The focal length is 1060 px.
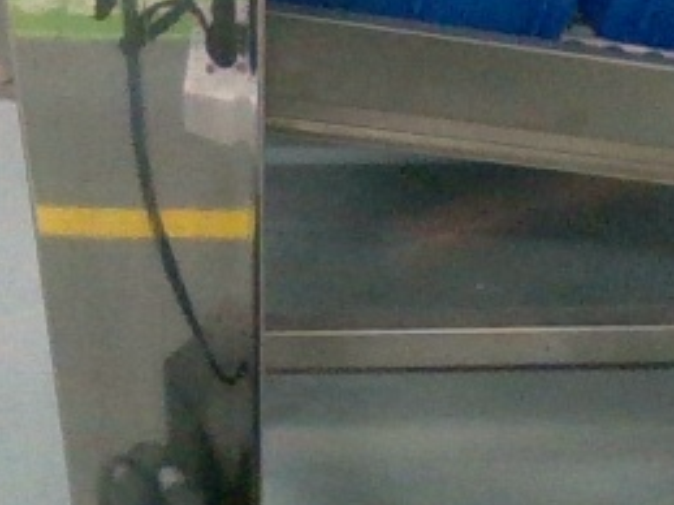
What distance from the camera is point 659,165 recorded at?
0.888 metres

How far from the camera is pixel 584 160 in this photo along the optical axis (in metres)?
0.876

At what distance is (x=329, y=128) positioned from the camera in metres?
0.837

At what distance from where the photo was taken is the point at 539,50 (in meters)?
0.813

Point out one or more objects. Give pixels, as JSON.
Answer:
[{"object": "steel rack post", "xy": [115, 188]}]
